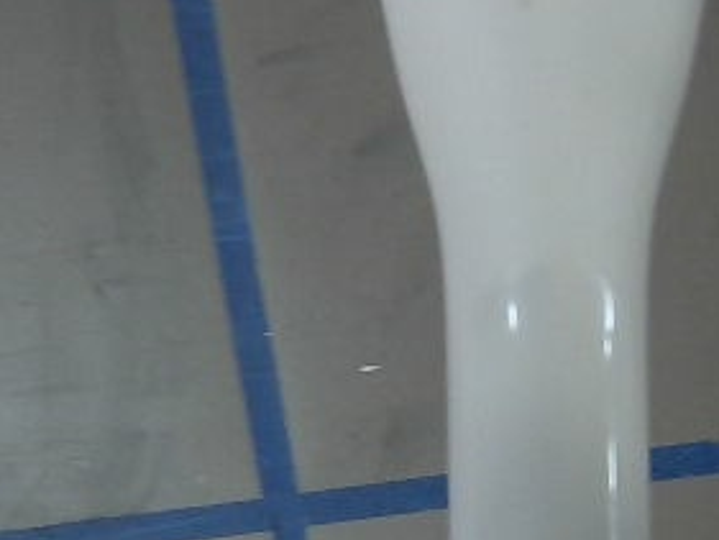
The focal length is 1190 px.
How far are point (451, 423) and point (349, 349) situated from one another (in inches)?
6.85

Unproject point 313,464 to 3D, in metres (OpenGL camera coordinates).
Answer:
(-0.012, -0.052, -0.316)

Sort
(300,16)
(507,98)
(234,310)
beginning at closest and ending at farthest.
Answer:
(507,98)
(300,16)
(234,310)

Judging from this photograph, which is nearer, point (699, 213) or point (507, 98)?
point (507, 98)

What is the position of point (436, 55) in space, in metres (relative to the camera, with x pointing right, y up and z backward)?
(0.008, 0.022, -0.121)

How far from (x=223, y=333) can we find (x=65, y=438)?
0.170 ft

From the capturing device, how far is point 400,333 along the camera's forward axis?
305mm

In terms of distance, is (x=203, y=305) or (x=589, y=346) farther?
(x=203, y=305)

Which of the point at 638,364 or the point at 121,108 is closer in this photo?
the point at 638,364

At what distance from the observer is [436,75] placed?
0.401 ft

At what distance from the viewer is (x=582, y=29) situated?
117 millimetres

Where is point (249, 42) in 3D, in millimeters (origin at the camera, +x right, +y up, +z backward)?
(-26, 54, -288)

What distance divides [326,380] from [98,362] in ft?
0.192

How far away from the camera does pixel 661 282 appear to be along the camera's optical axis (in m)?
0.297

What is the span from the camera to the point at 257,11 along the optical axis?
286 millimetres

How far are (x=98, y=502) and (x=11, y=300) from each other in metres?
0.059

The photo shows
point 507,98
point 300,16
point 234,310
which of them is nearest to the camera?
point 507,98

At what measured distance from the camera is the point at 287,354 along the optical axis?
0.308m

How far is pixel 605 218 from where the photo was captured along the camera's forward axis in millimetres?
122

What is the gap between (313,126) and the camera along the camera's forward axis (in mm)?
292

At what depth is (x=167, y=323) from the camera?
308 millimetres

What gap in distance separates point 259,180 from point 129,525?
10.2 centimetres

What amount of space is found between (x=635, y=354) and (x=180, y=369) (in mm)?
200
